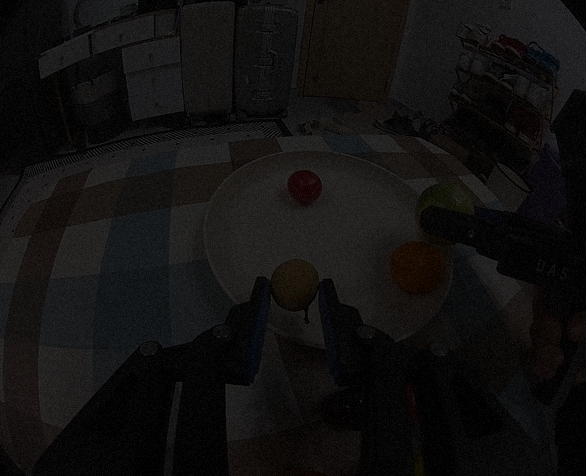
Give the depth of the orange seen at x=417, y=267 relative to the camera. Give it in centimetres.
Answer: 17.2 cm
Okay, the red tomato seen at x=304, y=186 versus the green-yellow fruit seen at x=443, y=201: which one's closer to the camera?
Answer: the green-yellow fruit
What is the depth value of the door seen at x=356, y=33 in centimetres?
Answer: 179.8 cm
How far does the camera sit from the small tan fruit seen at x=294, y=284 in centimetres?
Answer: 12.0 cm
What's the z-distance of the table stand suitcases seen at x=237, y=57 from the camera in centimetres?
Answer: 123.8 cm
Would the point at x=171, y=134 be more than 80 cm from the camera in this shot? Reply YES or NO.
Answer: YES
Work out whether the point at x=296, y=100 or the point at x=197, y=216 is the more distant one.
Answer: the point at x=296, y=100
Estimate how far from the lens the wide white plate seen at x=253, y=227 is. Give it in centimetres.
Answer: 22.4 cm
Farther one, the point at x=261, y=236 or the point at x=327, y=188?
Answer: the point at x=327, y=188
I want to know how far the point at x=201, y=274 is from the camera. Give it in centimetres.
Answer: 19.1 cm
